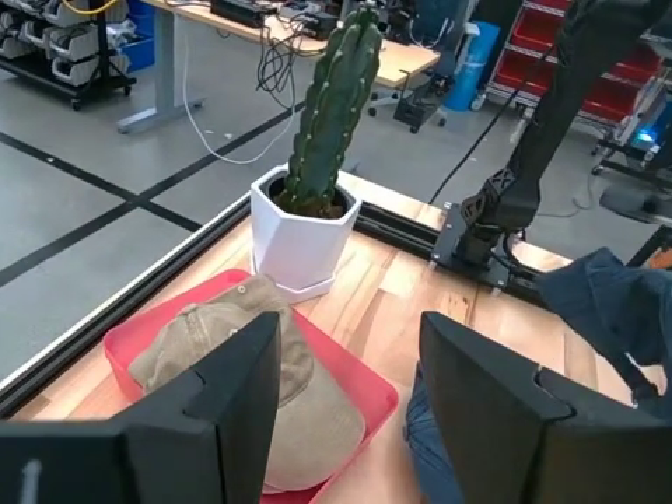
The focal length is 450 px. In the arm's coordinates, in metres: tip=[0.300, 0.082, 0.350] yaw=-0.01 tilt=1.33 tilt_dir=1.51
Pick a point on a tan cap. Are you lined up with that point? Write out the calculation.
Tan cap: at (315, 423)
Where the gripper would land if lowered straight down: below the picture
Error right in the picture ≈ 0.048 m
Error up in the picture ≈ 0.181 m
Picture right, in the arm's axes = (cos(yaw), sin(yaw)) = (cos(-0.01), sin(-0.01)) = (1.000, -0.010)
Picture up, in the arm's axes = (-sin(yaw), cos(yaw)) = (0.010, 1.000)
Move = error right * picture right + error up * picture up = 0.048 * (1.000, -0.010) + 0.181 * (0.010, 1.000) = (0.050, 0.181) m
New position = tip + move = (0.300, 0.082) + (0.050, 0.181) = (0.350, 0.263) m
Length of the move = sqrt(0.050^2 + 0.181^2) = 0.188 m
Lined up (within 0.02 m)? 0.188 >= 0.02, so no
